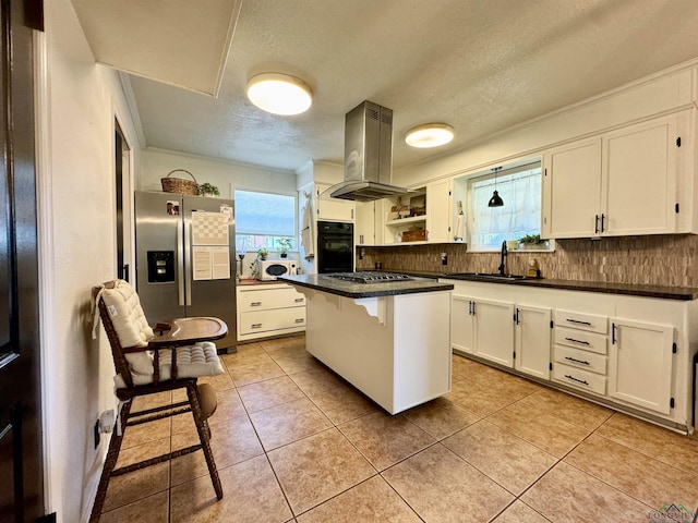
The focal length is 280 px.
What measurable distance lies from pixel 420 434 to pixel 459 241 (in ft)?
8.31

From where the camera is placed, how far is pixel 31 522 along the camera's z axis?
82cm

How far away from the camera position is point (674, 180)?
2068 millimetres

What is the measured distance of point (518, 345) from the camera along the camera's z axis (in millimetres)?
2672

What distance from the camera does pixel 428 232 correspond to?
13.1 feet

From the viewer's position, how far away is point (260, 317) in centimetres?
372

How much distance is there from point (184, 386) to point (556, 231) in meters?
3.25

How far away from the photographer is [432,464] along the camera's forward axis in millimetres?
1591

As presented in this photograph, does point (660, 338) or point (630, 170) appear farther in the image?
point (630, 170)

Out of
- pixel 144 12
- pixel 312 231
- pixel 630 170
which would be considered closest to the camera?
pixel 144 12

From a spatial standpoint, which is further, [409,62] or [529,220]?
[529,220]

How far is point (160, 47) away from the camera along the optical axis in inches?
51.3

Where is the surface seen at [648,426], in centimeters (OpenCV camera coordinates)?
(208, 115, 194)

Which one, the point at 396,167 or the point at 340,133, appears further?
the point at 396,167

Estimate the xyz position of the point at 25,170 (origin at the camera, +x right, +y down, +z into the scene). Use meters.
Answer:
(-0.95, -0.27, 0.82)

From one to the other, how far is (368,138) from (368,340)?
1.82m

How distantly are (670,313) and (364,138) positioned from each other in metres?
2.62

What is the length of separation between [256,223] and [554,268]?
154 inches

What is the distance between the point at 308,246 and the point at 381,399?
8.54ft

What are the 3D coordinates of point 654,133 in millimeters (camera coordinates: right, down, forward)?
(2341, -981, 2146)

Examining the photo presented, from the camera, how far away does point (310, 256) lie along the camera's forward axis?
4.25 meters

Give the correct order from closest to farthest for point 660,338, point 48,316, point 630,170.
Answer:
point 48,316 < point 660,338 < point 630,170

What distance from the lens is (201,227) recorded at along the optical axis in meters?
3.24
